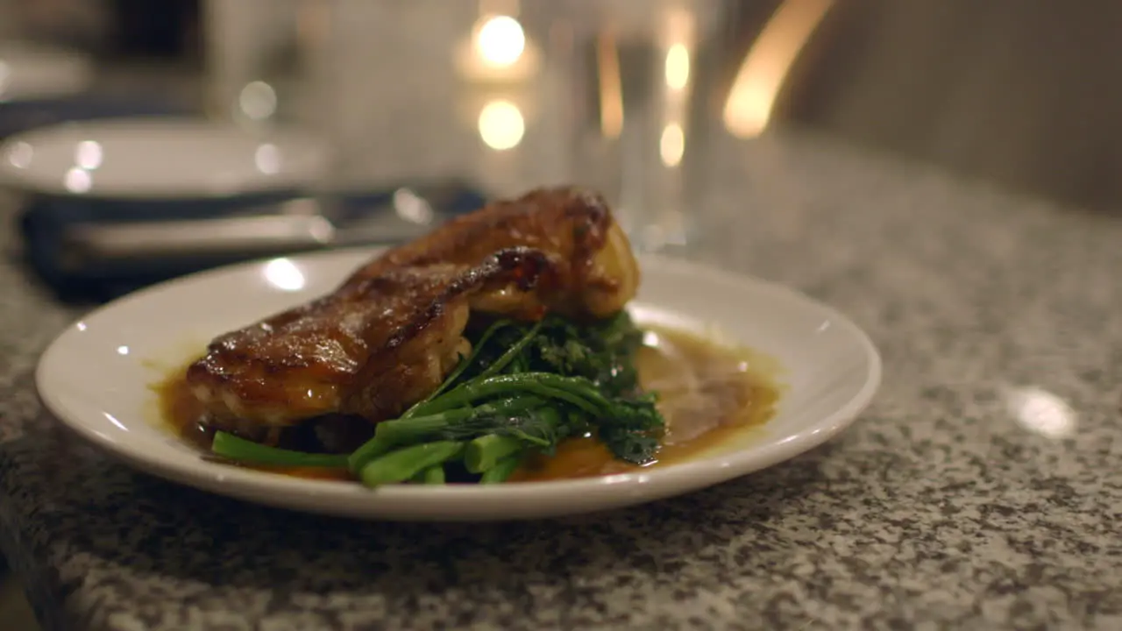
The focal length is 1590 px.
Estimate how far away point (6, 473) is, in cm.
49.4
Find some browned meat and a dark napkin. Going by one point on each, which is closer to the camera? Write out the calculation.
Browned meat: at (416, 314), depth ≈ 49.2 cm
Dark napkin: at (144, 271), depth ≈ 66.7 cm
Compare the depths: 49.2 < 66.7
Closer to the camera: browned meat
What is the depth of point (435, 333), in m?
0.49
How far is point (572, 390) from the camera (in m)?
0.50
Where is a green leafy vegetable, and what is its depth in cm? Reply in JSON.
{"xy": [512, 407], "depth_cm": 49.1}
